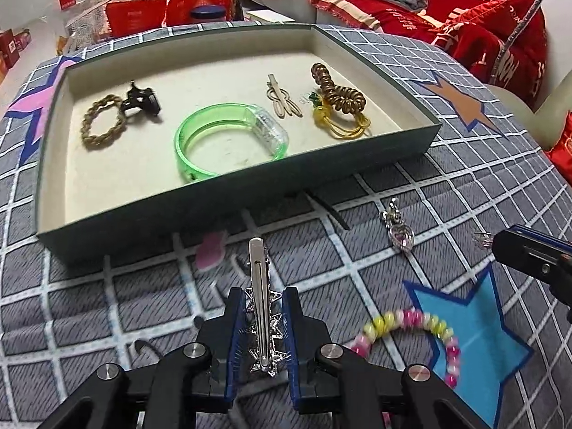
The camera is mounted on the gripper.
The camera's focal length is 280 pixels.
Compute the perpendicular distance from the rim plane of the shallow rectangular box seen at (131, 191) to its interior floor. 0.033 m
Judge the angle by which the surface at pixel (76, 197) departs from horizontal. 1 deg
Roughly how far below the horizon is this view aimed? 54 deg
